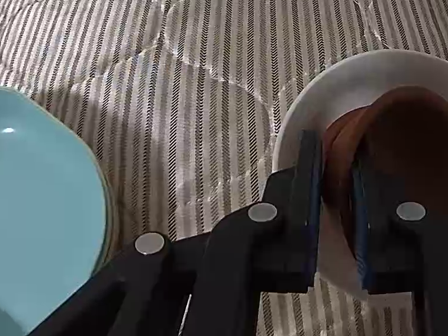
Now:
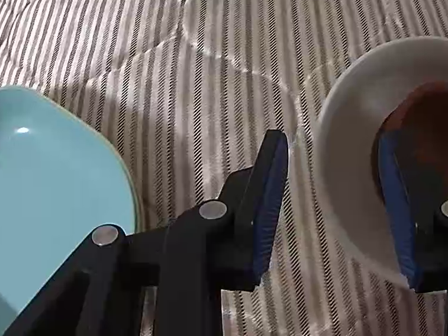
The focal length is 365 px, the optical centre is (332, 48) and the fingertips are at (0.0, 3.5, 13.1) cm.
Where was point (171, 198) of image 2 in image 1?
[146, 201]
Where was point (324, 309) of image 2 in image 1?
[290, 316]
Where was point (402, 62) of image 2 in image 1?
[373, 73]
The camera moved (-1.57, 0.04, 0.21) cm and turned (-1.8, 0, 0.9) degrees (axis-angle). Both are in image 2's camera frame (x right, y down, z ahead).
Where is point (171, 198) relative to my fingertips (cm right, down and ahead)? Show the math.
Match in image 1: (146, 201)
Lens distortion: too large to triangulate
Depth by eye ≈ 17.1 cm
Right of the camera ≈ -8.7 cm
Down from the camera ≈ 8.0 cm
Offset = (right, down, depth) − fingertips = (-8.7, 8.0, 17.1) − (0.0, 3.5, 13.1) = (-8.7, 4.5, 4.0) cm
Would closing now pinch that exact spot? no
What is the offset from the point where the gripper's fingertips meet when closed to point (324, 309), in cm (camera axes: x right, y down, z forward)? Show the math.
Match in image 1: (290, 316)
Lens distortion: too large to triangulate
Depth by eye ≈ 15.3 cm
Right of the camera ≈ -0.4 cm
Down from the camera ≈ 13.4 cm
Offset = (right, down, depth) − fingertips = (-0.4, 13.4, 15.3) − (0.0, 3.5, 13.1) = (-0.4, 9.9, 2.2) cm
Would closing now pinch that exact spot? no
